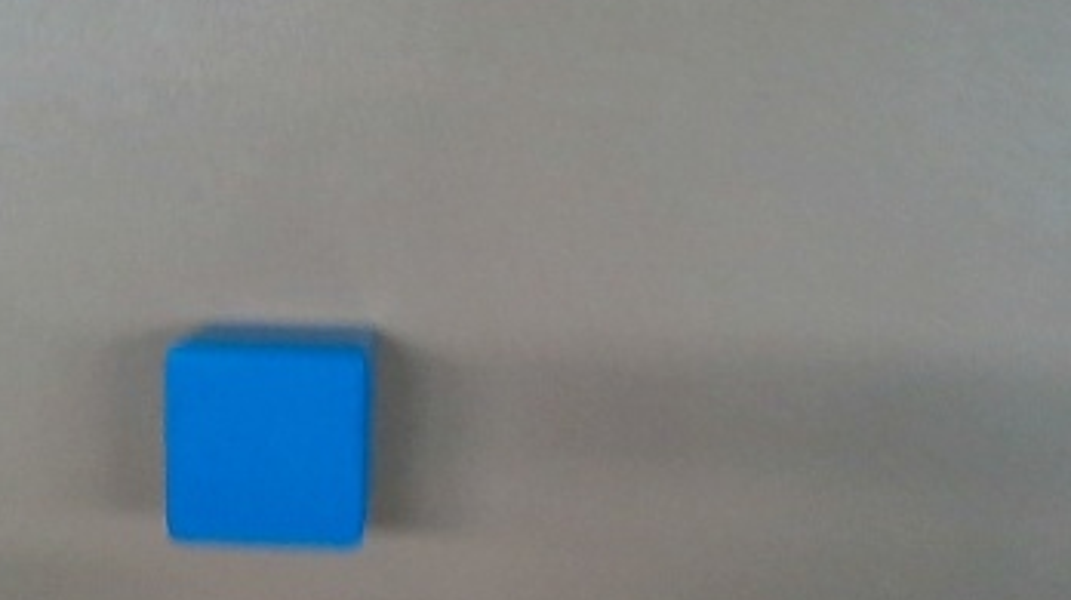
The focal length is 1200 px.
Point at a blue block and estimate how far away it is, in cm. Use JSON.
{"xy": [263, 401], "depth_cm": 28.3}
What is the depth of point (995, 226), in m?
0.311
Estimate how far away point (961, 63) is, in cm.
30.2
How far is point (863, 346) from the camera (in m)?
0.320
